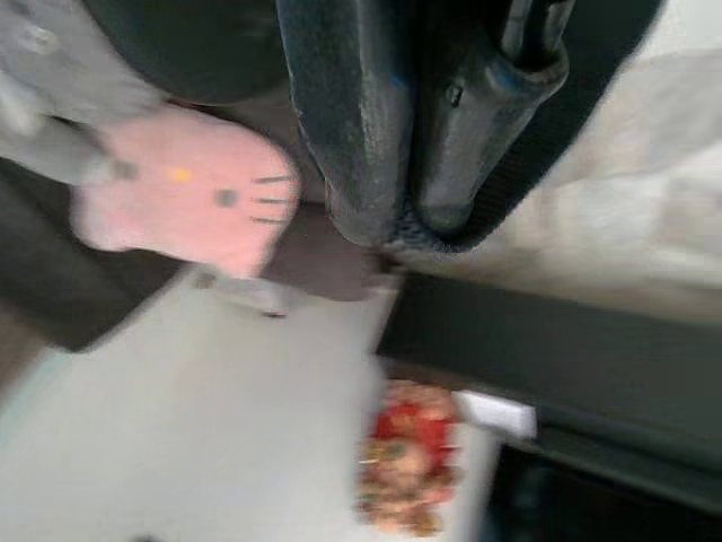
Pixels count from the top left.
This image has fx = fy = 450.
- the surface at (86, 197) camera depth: 0.891 meters
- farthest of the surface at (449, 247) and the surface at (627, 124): the surface at (627, 124)
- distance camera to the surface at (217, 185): 0.856 meters
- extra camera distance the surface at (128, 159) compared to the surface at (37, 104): 0.121 meters
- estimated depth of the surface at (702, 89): 0.927 meters
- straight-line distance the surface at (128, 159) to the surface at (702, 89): 1.148 meters
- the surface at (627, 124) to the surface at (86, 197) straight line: 1.188 meters
